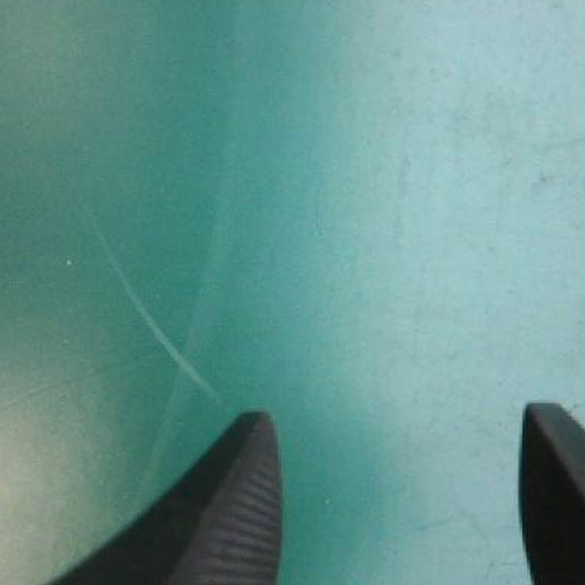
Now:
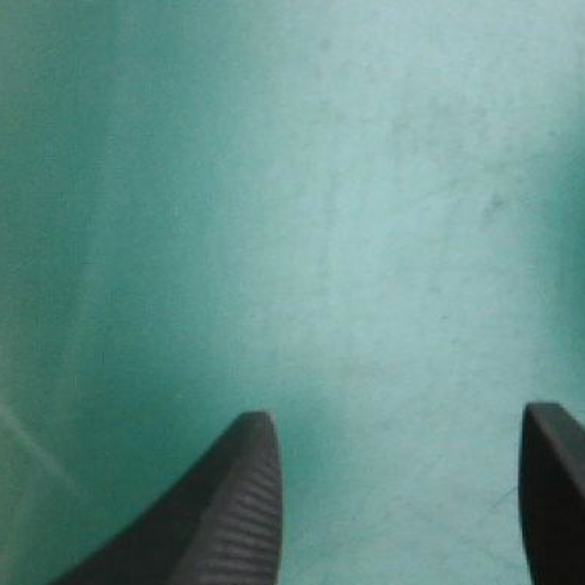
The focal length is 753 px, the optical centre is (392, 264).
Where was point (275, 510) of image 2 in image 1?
on the gripper
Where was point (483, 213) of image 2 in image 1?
[530, 186]
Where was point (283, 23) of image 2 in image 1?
[363, 39]
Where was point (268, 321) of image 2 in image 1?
[353, 273]
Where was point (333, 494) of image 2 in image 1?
[407, 411]
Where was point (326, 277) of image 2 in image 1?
[399, 238]
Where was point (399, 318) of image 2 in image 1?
[460, 272]
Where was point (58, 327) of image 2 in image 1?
[193, 275]
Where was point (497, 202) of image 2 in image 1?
[542, 177]
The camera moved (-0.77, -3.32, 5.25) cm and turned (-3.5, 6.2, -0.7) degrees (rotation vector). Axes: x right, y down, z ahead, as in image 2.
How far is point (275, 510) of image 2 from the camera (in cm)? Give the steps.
Same point in image 1: it moves with the camera, so can't triangulate
Depth by eye ≈ 11.4 cm
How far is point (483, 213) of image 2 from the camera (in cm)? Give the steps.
Same point in image 1: (530, 186)
Lens distortion: small
With the camera's turn undone = (530, 186) rotated by (3.5, -6.2, 0.7) degrees = (449, 142)
Shift in y = 142 - 213 = -71 px
Pixels from centre = 142 - 264 = -122 px
Depth = (focal length · move down - pixels from centre · move ahead) / shift = (753 · (-3.32) - (-122) · 5.25) / (-71) = (-2499.96 - (-640.5)) / (-71) = -1859.46 / (-71) = 26.2 cm
